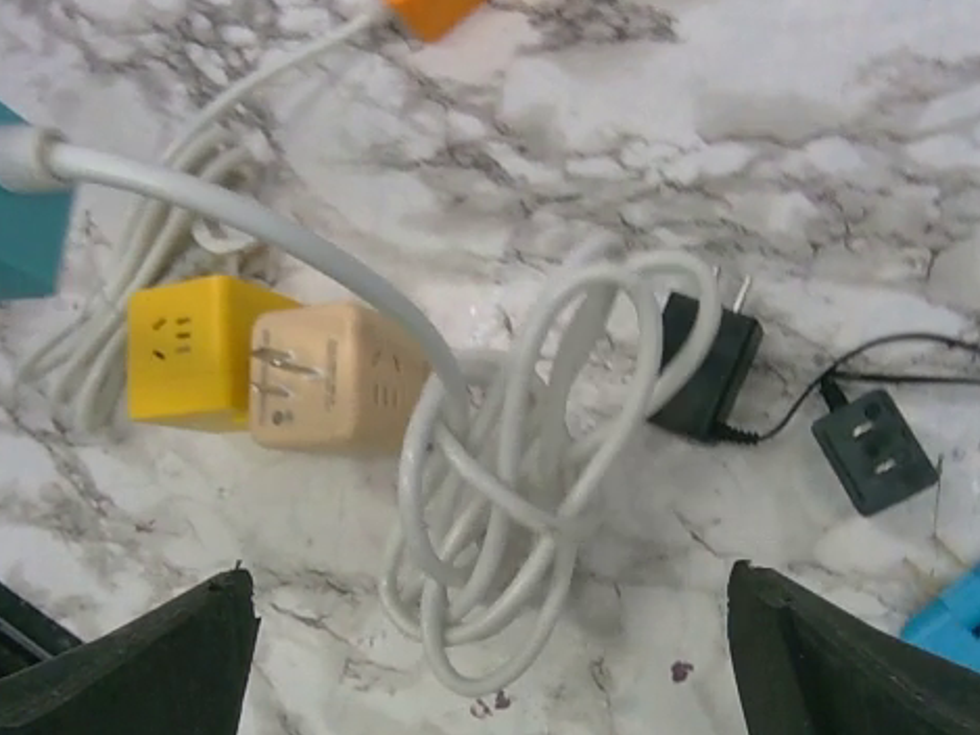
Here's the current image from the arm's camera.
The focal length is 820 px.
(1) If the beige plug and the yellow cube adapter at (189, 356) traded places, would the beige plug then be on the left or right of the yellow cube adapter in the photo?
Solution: Left.
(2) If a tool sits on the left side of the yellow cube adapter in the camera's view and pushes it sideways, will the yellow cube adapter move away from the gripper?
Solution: No.
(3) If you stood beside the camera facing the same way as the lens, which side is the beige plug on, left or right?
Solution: Left.
